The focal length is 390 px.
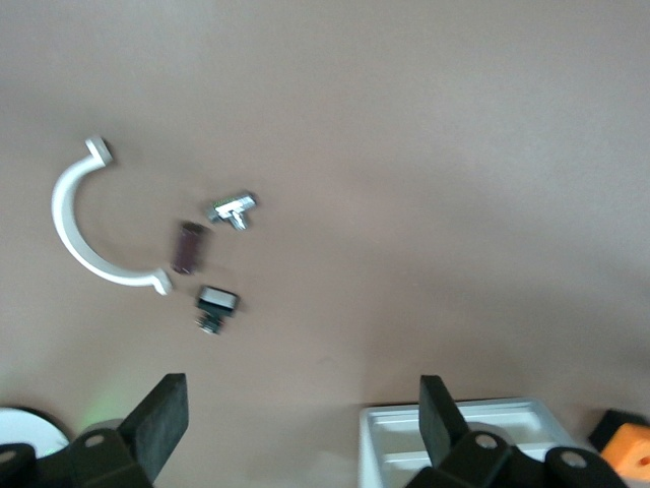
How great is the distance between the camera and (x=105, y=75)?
1.401ft

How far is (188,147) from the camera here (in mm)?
460

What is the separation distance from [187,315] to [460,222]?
15.36 inches

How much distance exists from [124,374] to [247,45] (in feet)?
1.59

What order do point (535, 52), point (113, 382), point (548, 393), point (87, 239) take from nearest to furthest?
point (535, 52) < point (87, 239) < point (113, 382) < point (548, 393)

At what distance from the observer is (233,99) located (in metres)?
0.44

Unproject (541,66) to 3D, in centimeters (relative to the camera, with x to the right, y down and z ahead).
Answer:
(24.3, -20.6, 44.4)

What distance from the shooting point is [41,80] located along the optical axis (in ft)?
1.40

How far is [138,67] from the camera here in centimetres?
42.6

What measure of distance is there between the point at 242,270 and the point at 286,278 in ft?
0.20

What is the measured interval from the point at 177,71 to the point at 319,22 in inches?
6.44

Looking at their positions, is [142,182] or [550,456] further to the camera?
[142,182]

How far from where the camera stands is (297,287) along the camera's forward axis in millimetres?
535

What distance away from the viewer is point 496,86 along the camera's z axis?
17.71 inches

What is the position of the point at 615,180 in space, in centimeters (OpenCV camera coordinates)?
(36.9, -8.7, 49.9)

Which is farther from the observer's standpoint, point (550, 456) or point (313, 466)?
point (313, 466)

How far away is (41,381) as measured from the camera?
0.57 metres

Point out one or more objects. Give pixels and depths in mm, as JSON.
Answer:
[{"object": "white curved clip", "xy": [69, 228], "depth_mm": 479}]
